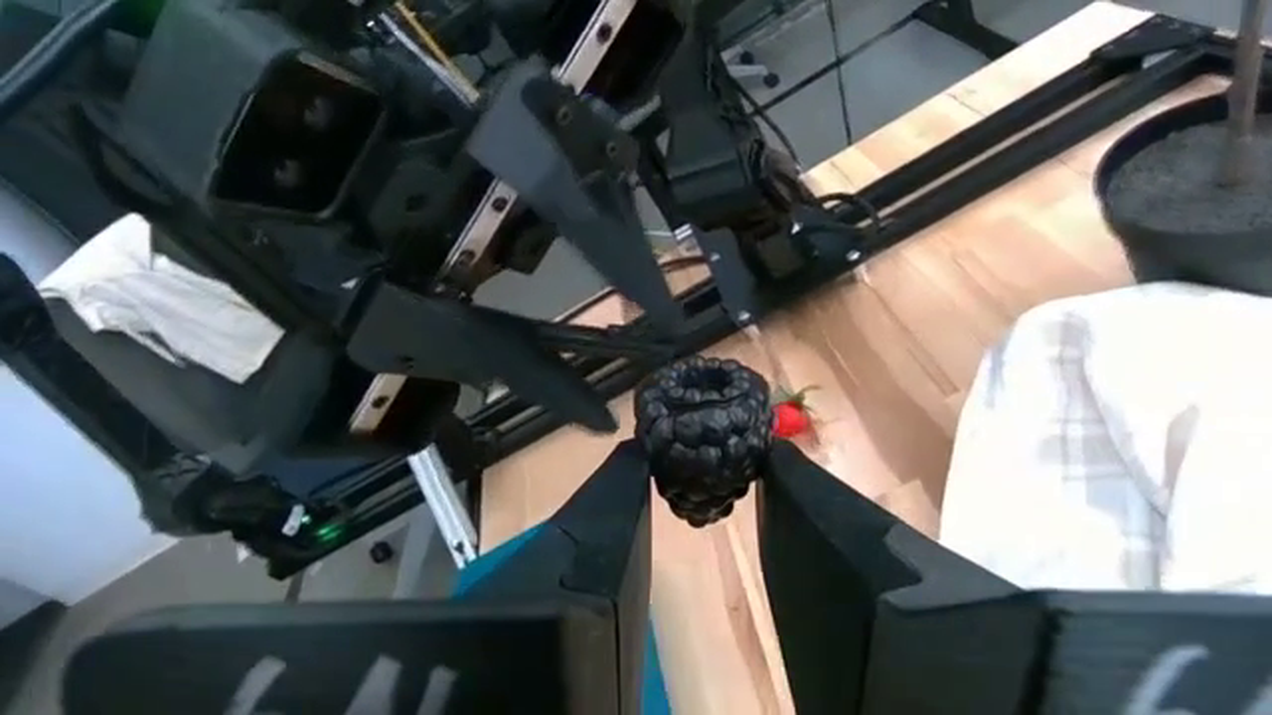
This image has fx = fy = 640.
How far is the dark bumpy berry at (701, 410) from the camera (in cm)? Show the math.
Actual span ≈ 2.4 cm
Opposite edges: (682, 361), (737, 499)
Span in pixels = sqrt((737 - 682)^2 + (499 - 361)^2) = 149 px
Depth = focal length * actual span / span in pixels = 640 * 2.4 / 149 = 10.3 cm
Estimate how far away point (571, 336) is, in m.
0.580
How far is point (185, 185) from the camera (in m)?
0.148
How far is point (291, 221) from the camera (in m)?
0.176
